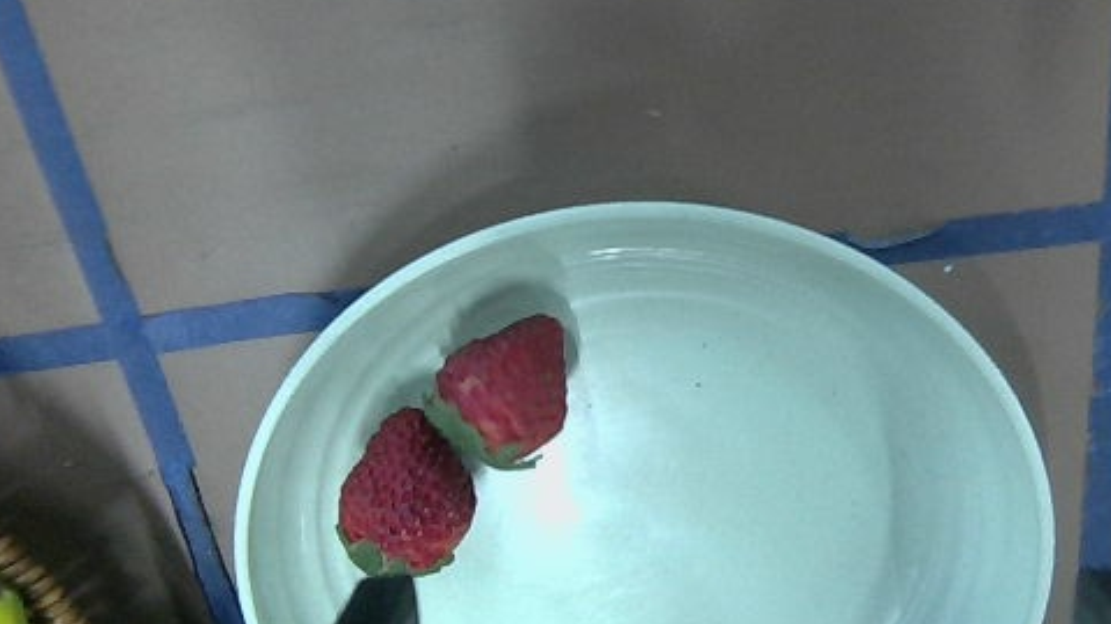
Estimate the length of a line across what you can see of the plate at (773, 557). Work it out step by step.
Physical size ≈ 19.2 cm
Opposite edges: (237, 541), (1051, 541)
Size in pixels = 1051 - 237 = 814 px
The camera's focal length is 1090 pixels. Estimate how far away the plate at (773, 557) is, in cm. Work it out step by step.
Depth = focal length · physical size / size in pixels = 1090 · 19.2 / 814 = 25.7 cm
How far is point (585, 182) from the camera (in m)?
0.25
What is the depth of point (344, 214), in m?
0.25
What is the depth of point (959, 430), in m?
0.26
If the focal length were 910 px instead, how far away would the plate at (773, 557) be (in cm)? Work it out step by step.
Depth = focal length · physical size / size in pixels = 910 · 19.2 / 814 = 21.5 cm
